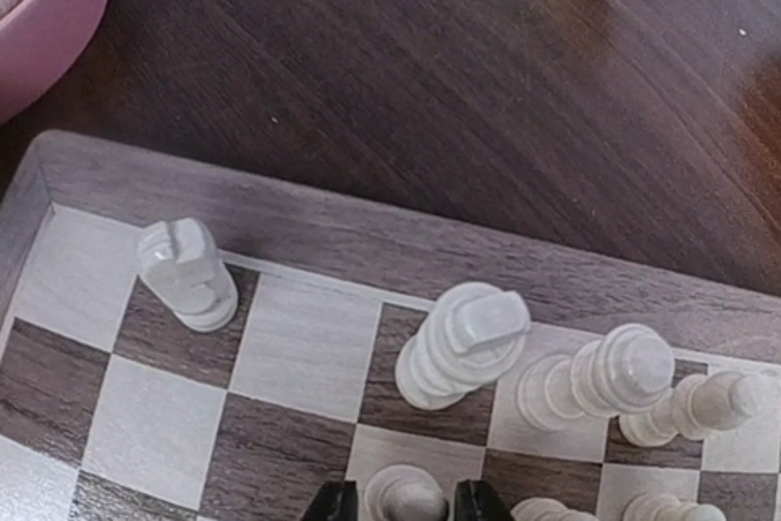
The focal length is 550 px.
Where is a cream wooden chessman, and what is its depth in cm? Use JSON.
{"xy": [471, 338], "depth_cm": 7.5}
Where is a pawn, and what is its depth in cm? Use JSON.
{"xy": [406, 500], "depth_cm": 8.7}
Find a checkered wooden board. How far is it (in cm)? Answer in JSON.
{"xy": [151, 457], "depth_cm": 10.9}
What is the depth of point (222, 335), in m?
0.12
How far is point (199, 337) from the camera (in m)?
0.12
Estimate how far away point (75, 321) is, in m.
0.12
